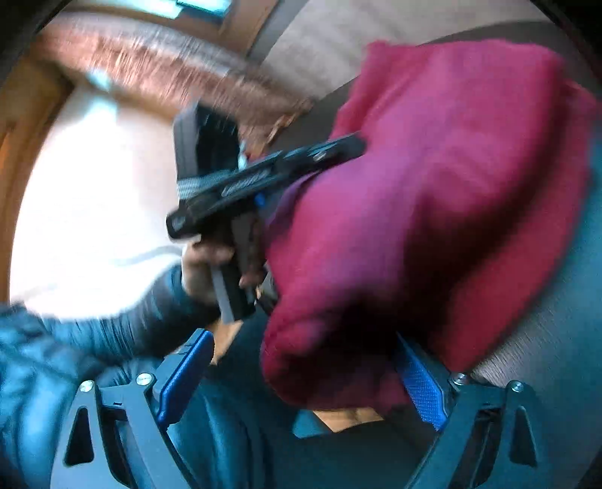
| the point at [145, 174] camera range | 1480 mm. |
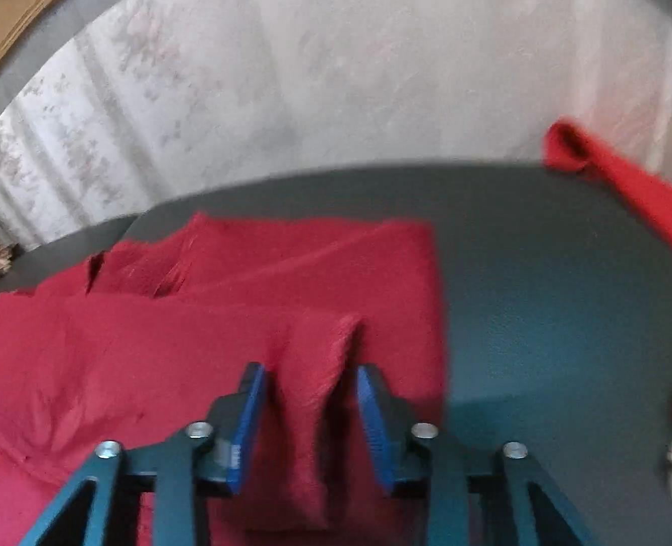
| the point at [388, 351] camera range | 141 mm. |
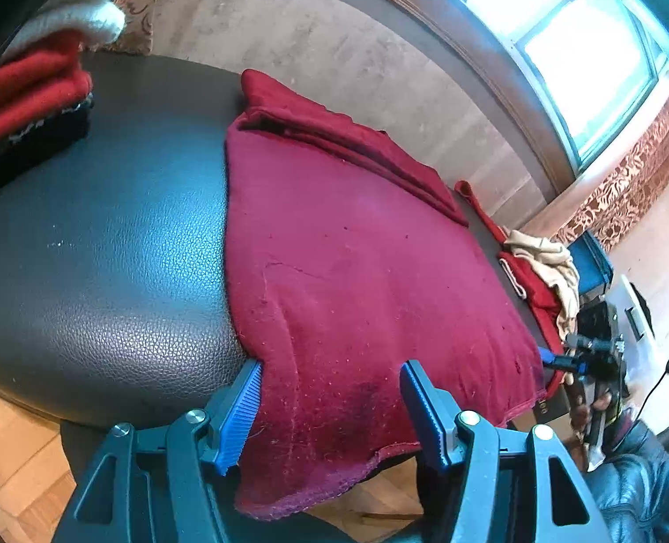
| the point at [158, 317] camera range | 104 mm. |
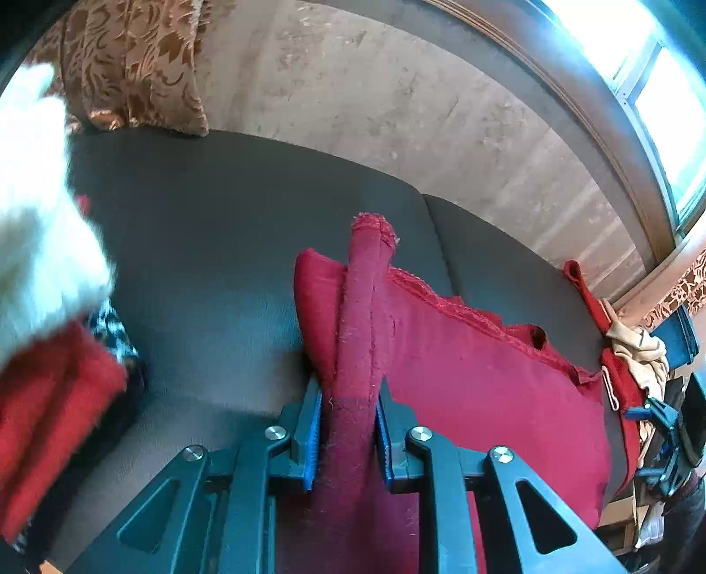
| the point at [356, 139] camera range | 397 mm. |
